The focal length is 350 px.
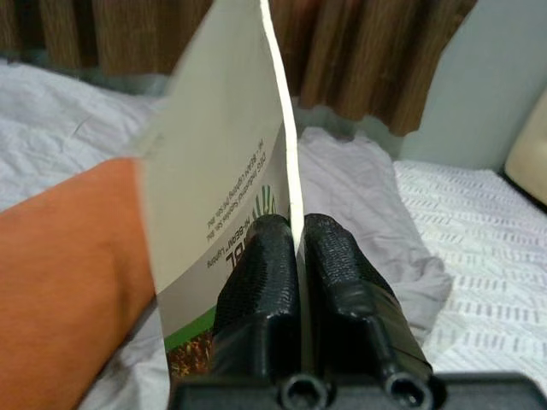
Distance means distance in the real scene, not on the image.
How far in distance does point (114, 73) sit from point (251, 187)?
0.992 metres

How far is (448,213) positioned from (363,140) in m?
0.338

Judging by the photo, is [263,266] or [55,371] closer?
[263,266]

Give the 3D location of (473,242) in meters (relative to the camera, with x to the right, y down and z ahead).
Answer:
(0.437, 0.088, 0.755)

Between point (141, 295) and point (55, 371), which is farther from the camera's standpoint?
point (141, 295)

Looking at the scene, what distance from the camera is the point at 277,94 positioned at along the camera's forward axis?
11.6 centimetres

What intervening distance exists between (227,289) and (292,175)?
1.57 inches

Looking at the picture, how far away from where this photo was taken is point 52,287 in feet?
0.988

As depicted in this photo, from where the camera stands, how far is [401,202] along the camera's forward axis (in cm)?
80.0

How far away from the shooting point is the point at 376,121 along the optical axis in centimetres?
106.2

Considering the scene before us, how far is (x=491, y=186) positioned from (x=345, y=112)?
0.505 m

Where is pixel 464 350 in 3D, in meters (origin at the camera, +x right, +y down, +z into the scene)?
(0.270, 0.210, 0.486)

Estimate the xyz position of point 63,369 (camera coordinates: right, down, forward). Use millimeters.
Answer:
(-159, 127, 263)

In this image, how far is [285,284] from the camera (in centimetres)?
6.5

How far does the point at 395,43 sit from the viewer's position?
0.911 metres

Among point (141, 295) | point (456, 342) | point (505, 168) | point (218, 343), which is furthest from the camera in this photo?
point (505, 168)

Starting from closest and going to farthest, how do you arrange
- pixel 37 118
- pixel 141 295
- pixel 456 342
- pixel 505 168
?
pixel 141 295
pixel 456 342
pixel 37 118
pixel 505 168

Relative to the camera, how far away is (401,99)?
0.937 m

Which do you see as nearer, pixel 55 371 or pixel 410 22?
pixel 55 371

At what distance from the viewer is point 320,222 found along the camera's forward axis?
0.084 m

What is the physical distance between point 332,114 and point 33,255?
90.0 centimetres

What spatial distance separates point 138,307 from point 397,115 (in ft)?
2.770

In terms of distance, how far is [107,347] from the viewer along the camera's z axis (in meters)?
0.308
